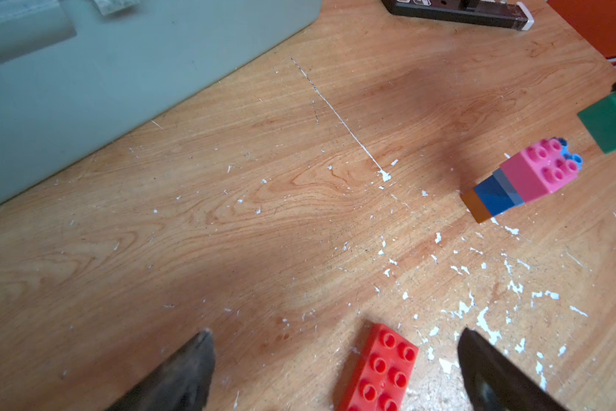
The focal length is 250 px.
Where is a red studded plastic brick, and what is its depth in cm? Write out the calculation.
Position in the image: (369, 407)
Opposite edges: (354, 372), (404, 394)
Apparent size = sqrt((404 - 354)**2 + (394 - 372)**2) = 55 px
Physical size ~ 3.6 cm
Distance = focal length * physical size / apparent size = 250 * 3.6 / 55 = 16.4 cm
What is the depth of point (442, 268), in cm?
22.9
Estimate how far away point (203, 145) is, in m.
0.228
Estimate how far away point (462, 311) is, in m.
0.217
